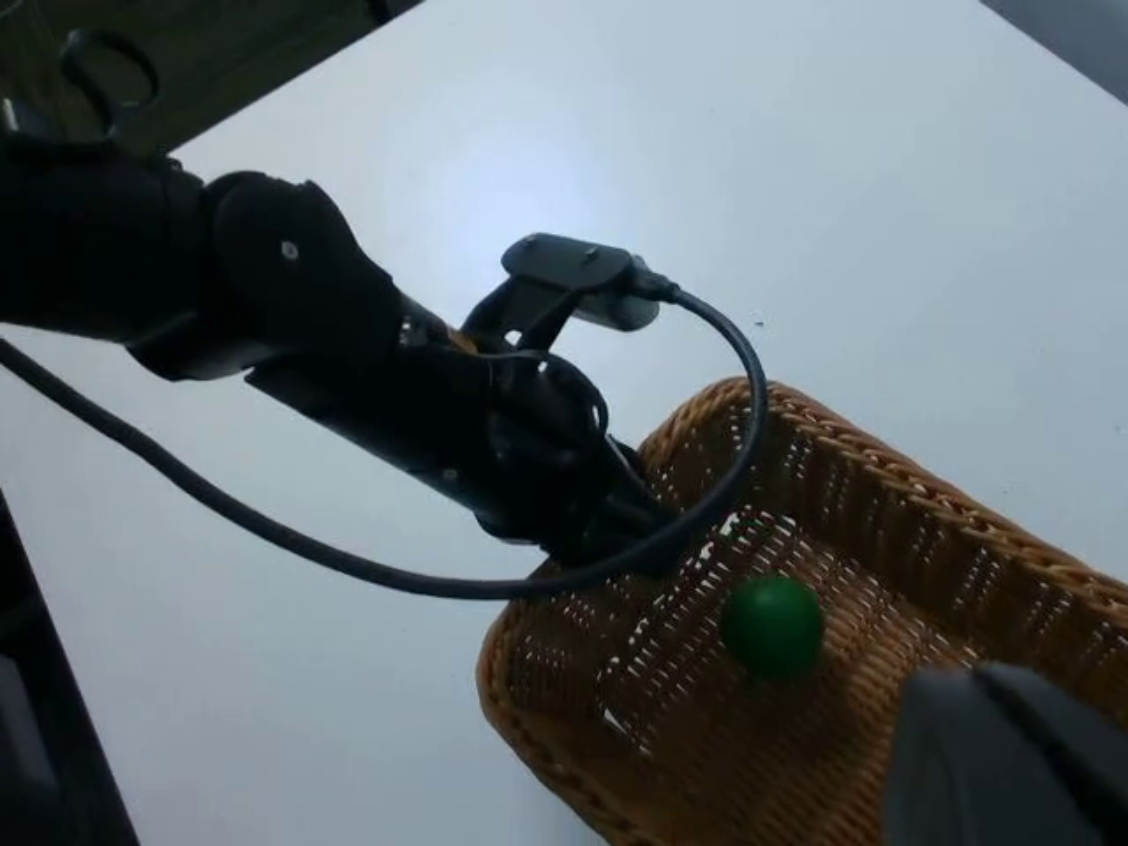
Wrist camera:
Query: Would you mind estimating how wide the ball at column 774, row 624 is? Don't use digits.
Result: five centimetres
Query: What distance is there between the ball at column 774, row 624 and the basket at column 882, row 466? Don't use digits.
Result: nine centimetres
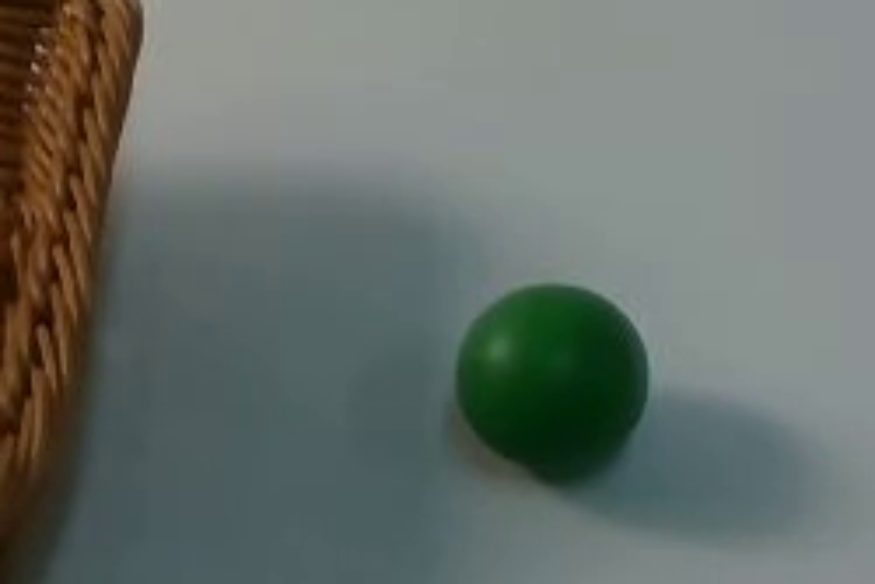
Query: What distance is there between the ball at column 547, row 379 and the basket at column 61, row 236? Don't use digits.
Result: twelve centimetres
